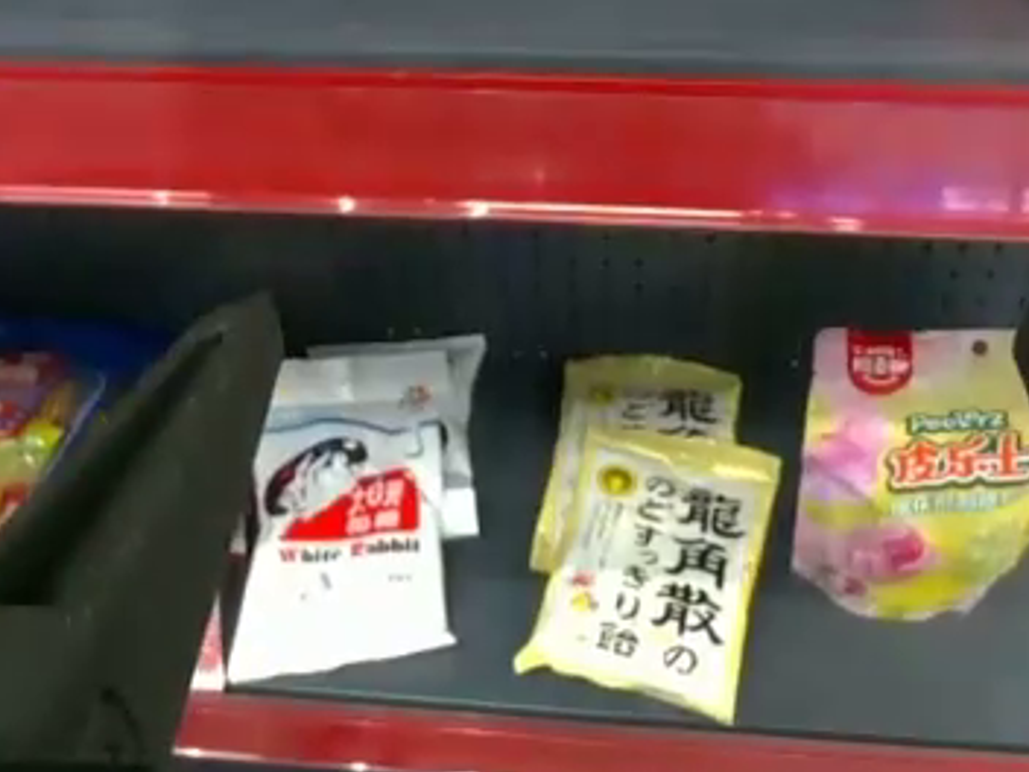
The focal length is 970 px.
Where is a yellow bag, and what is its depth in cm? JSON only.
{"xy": [641, 627], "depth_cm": 58.8}
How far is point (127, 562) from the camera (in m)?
0.09
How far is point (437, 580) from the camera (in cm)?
61.4
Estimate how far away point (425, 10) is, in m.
0.29
